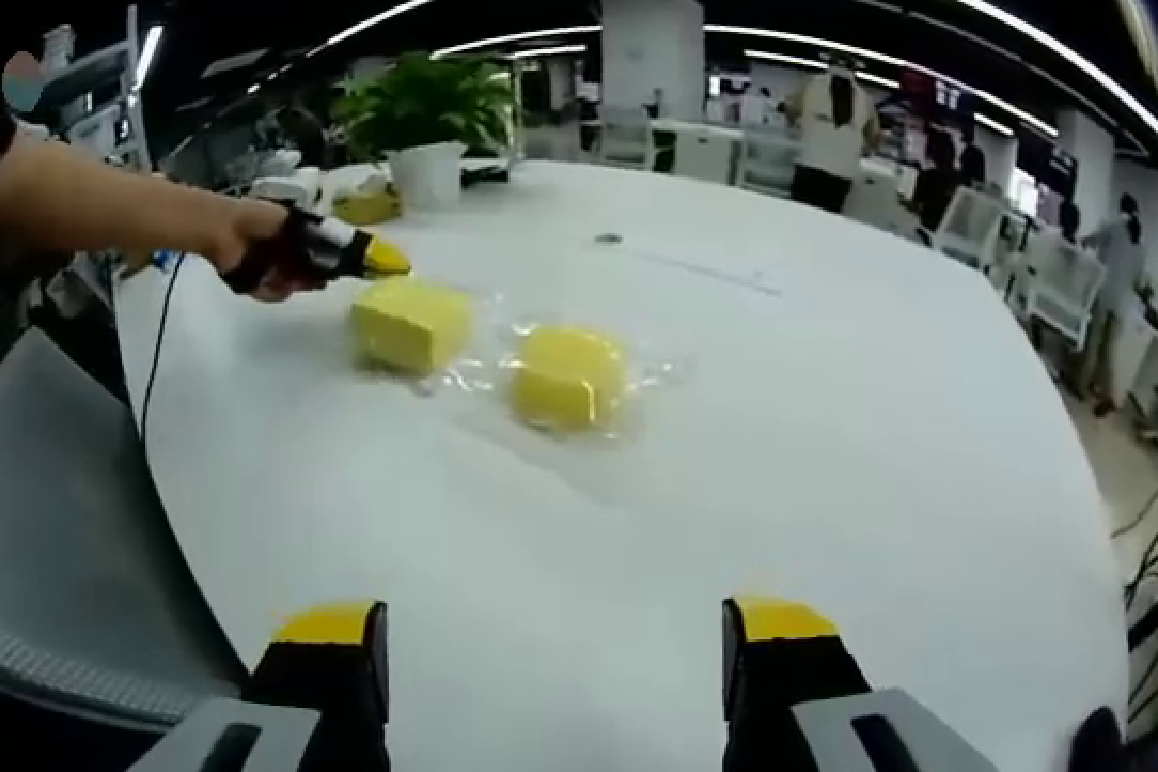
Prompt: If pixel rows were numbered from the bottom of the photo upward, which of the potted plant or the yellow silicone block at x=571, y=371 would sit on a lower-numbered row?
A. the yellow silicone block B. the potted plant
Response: A

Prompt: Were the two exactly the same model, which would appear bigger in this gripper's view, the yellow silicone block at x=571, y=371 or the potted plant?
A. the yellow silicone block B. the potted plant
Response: A

